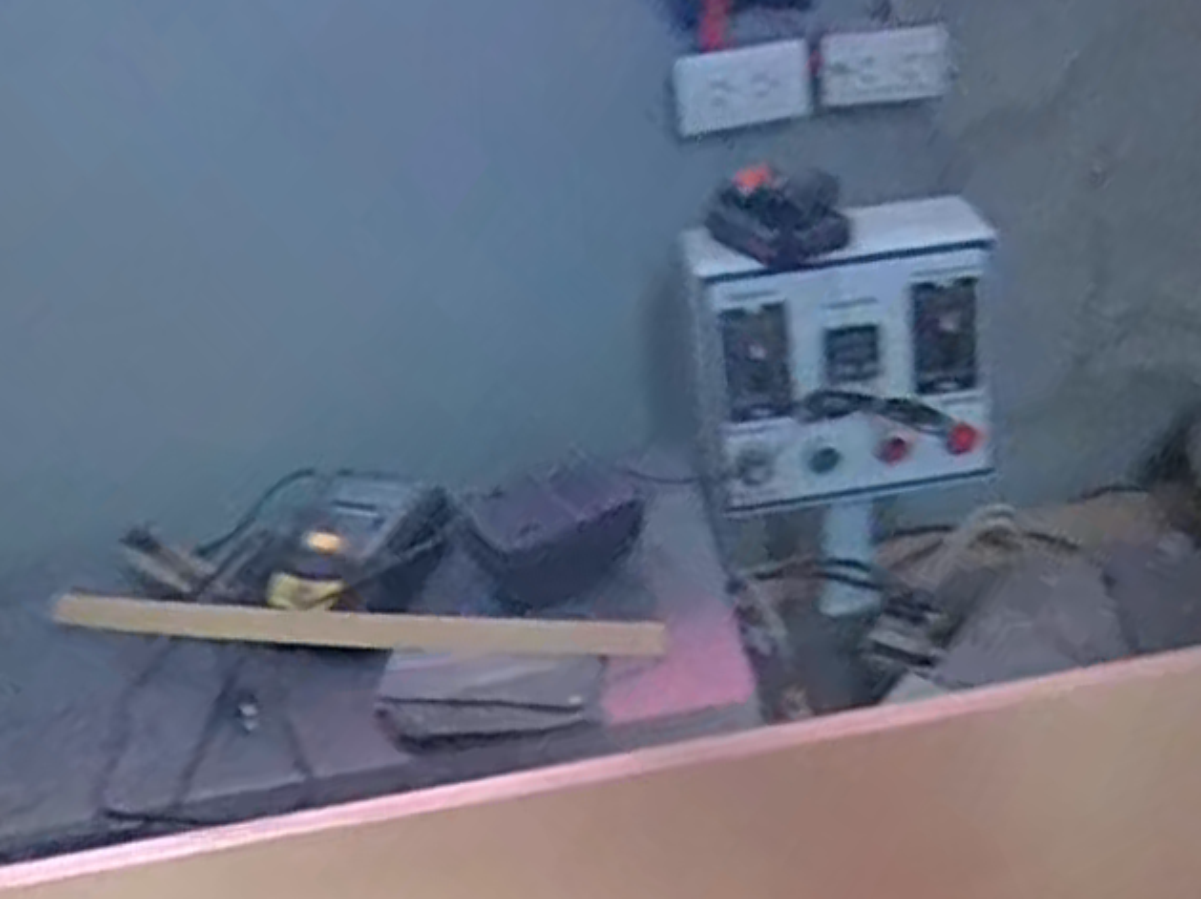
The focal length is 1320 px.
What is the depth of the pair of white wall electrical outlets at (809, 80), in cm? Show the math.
Edges: (672, 101), (951, 54)
True span ≈ 25.6 cm
Span in the image = √((951 − 672)² + (101 − 54)²) = 283 px
Distance = focal length × true span / span in the image = 1320 × 25.6 / 283 = 119.4 cm
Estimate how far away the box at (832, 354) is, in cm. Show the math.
Edges: (847, 208), (845, 499)
True span ≈ 24.4 cm
Span in the image = √((847 − 845)² + (499 − 208)²) = 291 px
Distance = focal length × true span / span in the image = 1320 × 24.4 / 291 = 110.7 cm
